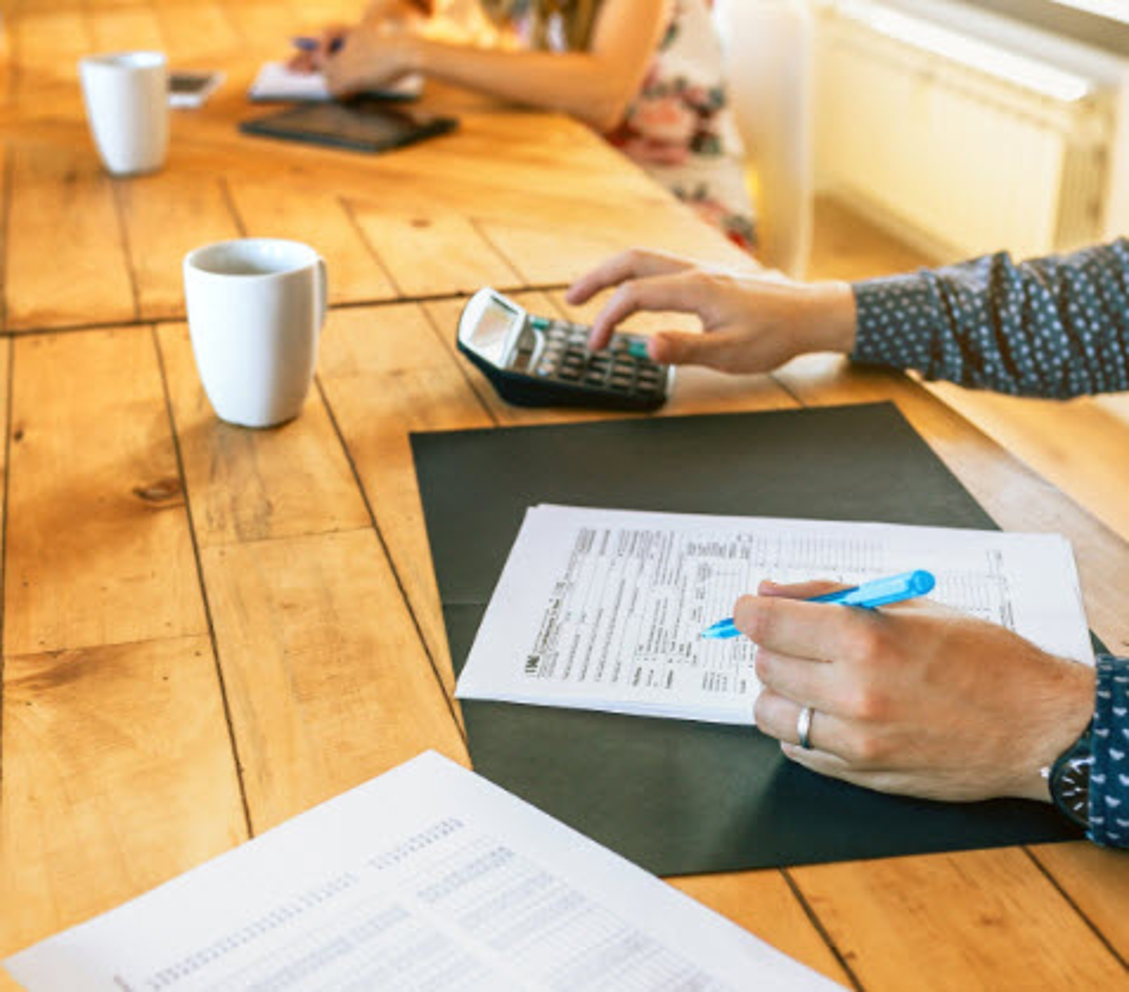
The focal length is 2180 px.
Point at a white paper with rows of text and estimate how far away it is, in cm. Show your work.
Pixel: (694, 574)
Edge pixels: (481, 626), (1073, 569)
Apparent span = √((1073 − 481)² + (626 − 569)²) = 595 px
Real span ≈ 28.3 cm
Distance = focal length × real span ÷ apparent span = 2180 × 28.3 ÷ 595 = 103.7 cm
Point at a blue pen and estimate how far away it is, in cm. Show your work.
Pixel: (853, 597)
Edge pixels: (701, 633), (936, 581)
Apparent span = √((936 − 701)² + (633 − 581)²) = 241 px
Real span ≈ 10.1 cm
Distance = focal length × real span ÷ apparent span = 2180 × 10.1 ÷ 241 = 91.4 cm
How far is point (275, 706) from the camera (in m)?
0.968
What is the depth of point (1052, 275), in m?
1.314
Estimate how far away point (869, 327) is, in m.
1.293
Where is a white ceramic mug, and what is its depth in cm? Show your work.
Pixel: (256, 325)
Edge pixels: (254, 237), (259, 424)
Apparent span = √((259 − 254)² + (424 − 237)²) = 187 px
Real span ≈ 10.2 cm
Distance = focal length × real span ÷ apparent span = 2180 × 10.2 ÷ 187 = 118.9 cm
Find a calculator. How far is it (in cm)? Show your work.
Pixel: (557, 361)
Edge pixels: (460, 330), (668, 394)
Apparent span = √((668 − 460)² + (394 − 330)²) = 218 px
Real span ≈ 12.6 cm
Distance = focal length × real span ÷ apparent span = 2180 × 12.6 ÷ 218 = 126.0 cm
